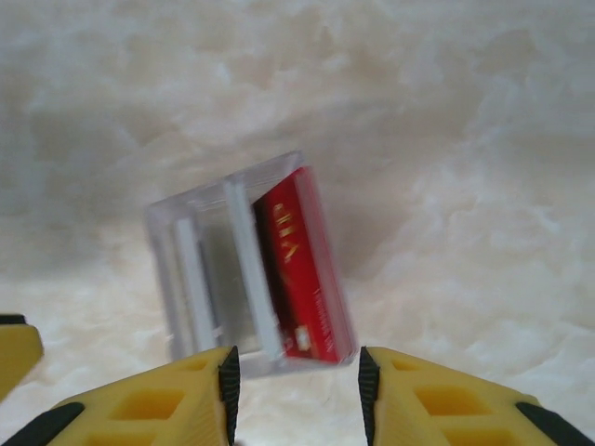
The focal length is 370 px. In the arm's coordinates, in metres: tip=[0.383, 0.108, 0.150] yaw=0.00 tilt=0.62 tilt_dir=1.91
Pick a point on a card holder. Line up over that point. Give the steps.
Card holder: at (226, 311)
Where the gripper would land: (334, 328)
Error right in the image ≈ -0.080 m
Error up in the image ≈ -0.001 m
Image right, in the arm's axes = (cos(yaw), sin(yaw)) = (cos(0.00), sin(0.00)) = (1.000, 0.000)
Image up, in the arm's axes = (-sin(yaw), cos(yaw)) = (0.000, 1.000)
Move = error right * image right + error up * image up = -0.080 * (1.000, 0.000) + (-0.001) * (0.000, 1.000) = (-0.080, -0.001) m
Target = tip + move = (0.383, 0.108) + (-0.080, -0.001) = (0.303, 0.107) m
Length of the move = sqrt((-0.080)^2 + (-0.001)^2) = 0.080 m
Lined up before moving (within 0.02 m)? 0.080 >= 0.02, so no
